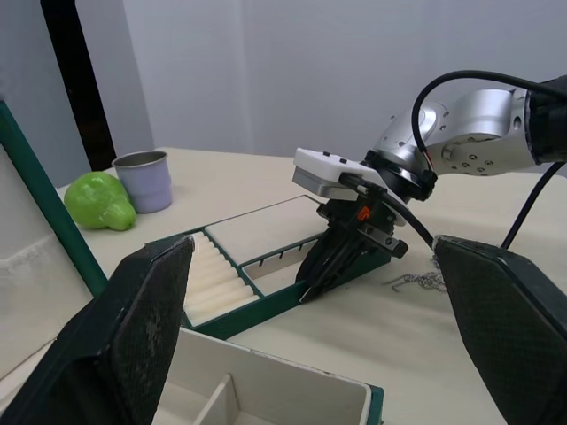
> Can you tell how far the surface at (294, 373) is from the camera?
about 17.6 centimeters
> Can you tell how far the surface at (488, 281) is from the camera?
about 7.6 centimeters
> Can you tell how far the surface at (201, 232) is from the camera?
about 41.4 centimeters
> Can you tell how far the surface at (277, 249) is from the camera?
about 36.1 centimeters
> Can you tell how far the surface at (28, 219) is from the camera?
about 20.6 centimeters
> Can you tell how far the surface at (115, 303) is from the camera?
about 6.4 centimeters
